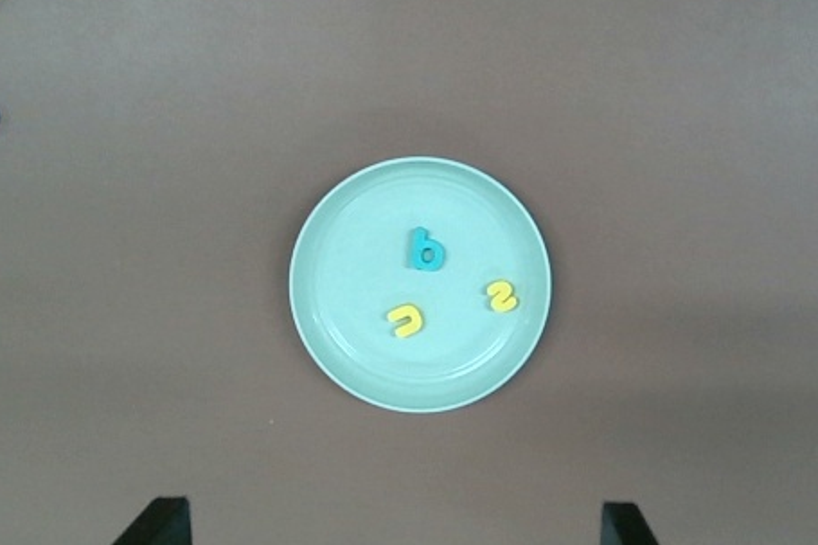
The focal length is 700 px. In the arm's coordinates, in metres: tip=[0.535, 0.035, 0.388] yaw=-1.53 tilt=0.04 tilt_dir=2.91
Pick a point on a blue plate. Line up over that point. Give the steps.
Blue plate: pixel (414, 232)
Going straight down, the gripper lands at: (435, 263)
Error right in the picture ≈ -0.016 m
Error up in the picture ≈ 0.024 m
Picture right, in the arm's axes = (cos(yaw), sin(yaw)) = (cos(-1.53), sin(-1.53)) = (0.041, -0.999)
Picture up, in the arm's axes = (-sin(yaw), cos(yaw)) = (0.999, 0.041)
Move = error right * picture right + error up * picture up = -0.016 * (0.041, -0.999) + 0.024 * (0.999, 0.041) = (0.023, 0.017) m
Goal = tip + move = (0.535, 0.035) + (0.023, 0.017) = (0.558, 0.052) m
Distance to move = sqrt(0.023^2 + 0.017^2) = 0.029 m
Lined up to begin with (within 0.02 m)? 0.029 >= 0.02, so no
